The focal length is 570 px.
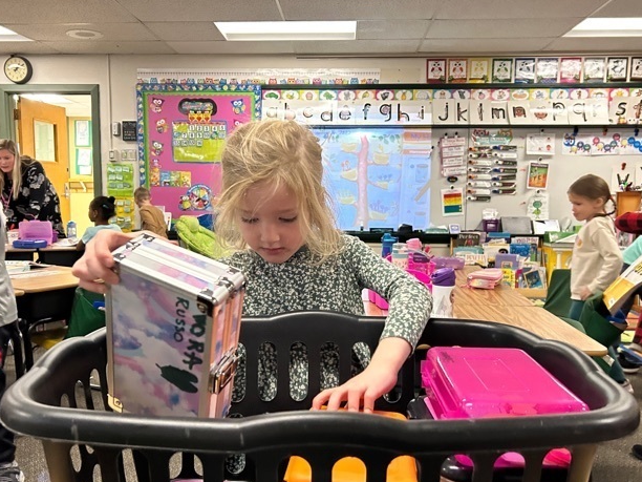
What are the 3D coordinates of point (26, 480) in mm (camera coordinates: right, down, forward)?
(-1177, 956, 2236)

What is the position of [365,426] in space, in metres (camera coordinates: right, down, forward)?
(0.03, 0.12, 0.36)

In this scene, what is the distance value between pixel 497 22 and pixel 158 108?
3073mm

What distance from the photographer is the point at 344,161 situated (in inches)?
210

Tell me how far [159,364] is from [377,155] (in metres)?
4.90

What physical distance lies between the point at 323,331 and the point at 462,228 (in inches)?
190

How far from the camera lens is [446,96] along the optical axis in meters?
5.23

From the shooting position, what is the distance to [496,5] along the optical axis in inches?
150

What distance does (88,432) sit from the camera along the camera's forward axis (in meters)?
0.38

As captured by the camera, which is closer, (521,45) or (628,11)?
(628,11)

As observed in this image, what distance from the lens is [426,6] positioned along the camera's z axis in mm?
3844

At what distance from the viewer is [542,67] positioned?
205 inches

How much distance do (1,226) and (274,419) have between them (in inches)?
80.4

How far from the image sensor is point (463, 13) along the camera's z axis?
13.1ft

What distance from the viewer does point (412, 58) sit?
5.26m

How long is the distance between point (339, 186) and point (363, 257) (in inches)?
173

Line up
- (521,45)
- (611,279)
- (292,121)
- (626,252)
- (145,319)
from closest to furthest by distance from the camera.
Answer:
(145,319) → (292,121) → (611,279) → (626,252) → (521,45)

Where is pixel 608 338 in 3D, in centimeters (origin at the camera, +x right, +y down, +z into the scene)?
(139, 47, 276)

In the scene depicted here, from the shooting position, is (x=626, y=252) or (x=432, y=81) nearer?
(x=626, y=252)

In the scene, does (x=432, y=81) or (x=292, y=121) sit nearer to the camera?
(x=292, y=121)

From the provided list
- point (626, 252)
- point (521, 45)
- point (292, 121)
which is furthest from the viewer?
point (521, 45)

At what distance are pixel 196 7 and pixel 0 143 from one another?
1.72m

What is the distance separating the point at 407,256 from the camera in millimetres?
2363
